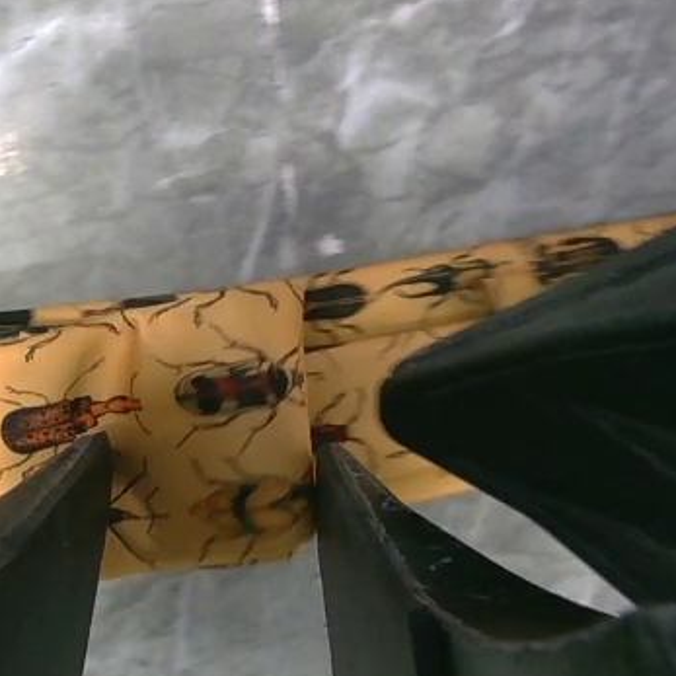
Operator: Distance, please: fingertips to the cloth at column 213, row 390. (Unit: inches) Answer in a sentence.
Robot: The cloth at column 213, row 390 sits 0.6 in from the gripper's fingertips.
